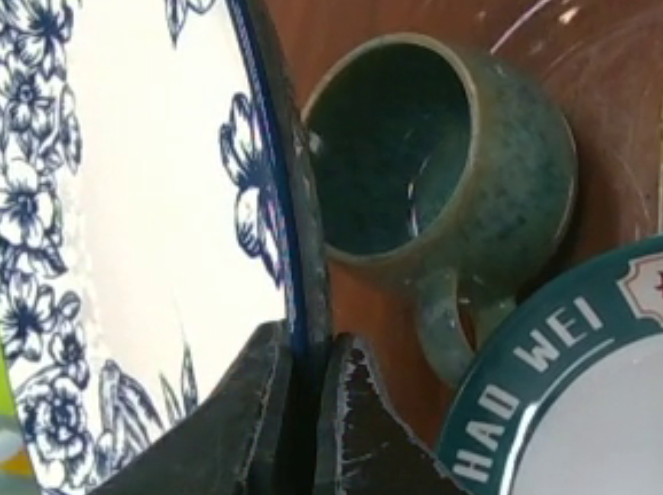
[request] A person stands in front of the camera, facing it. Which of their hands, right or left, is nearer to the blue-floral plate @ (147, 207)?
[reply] right
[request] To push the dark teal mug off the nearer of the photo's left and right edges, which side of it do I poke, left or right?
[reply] left
